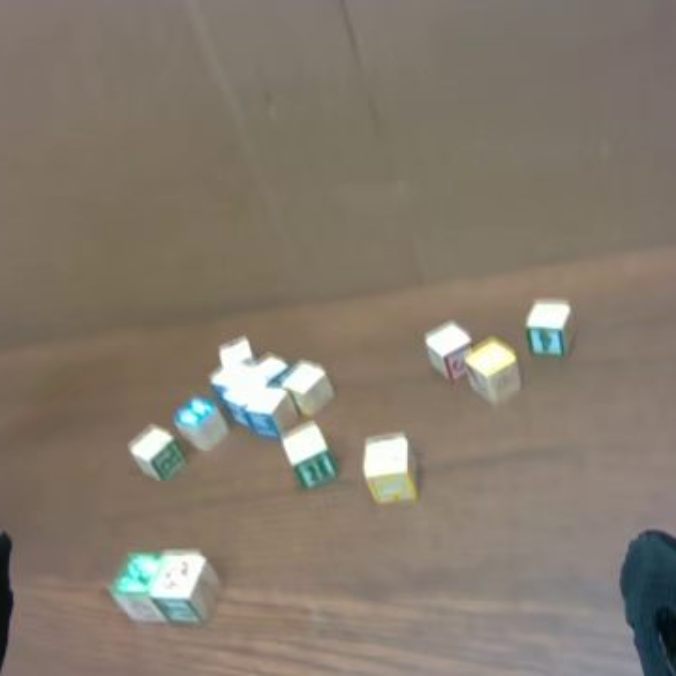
the cream cube at [307, 384] left/right from fingers: Left: 2.5 cm
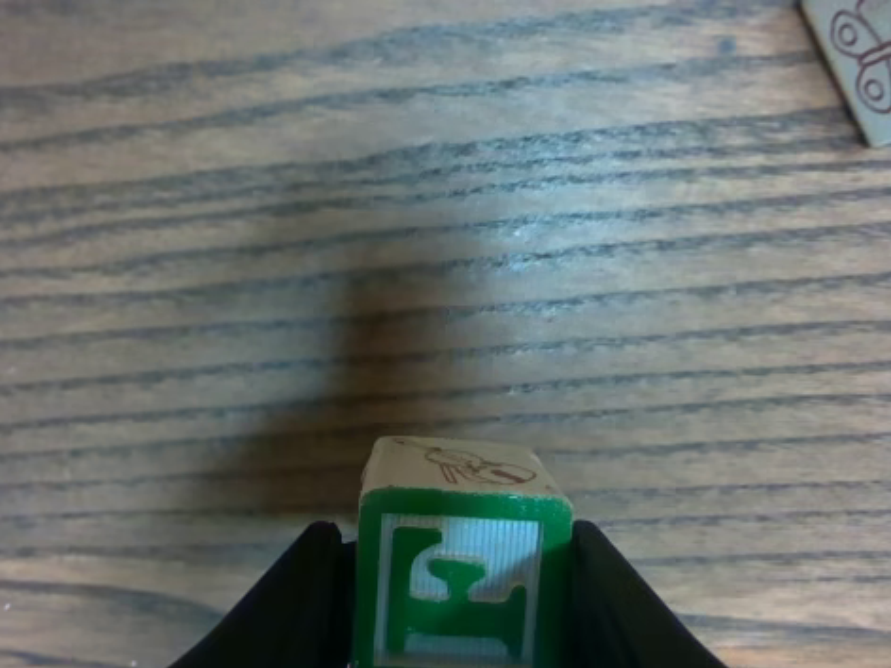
the cube at [465, 510] left/right from fingers: Right: 0.5 cm
